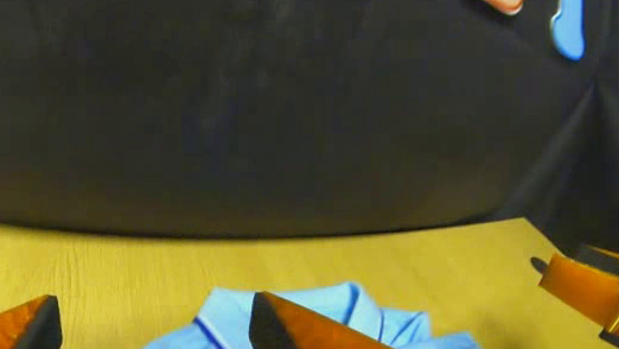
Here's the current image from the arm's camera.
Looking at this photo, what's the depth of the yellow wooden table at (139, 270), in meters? About 0.287 meters
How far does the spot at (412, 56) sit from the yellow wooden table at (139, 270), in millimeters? About 302 millimeters
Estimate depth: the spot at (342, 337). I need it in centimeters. About 11.8 centimeters
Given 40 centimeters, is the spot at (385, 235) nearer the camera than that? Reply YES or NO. NO
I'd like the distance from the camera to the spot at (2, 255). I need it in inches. About 8.9 inches
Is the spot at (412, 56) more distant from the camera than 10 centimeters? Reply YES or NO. YES
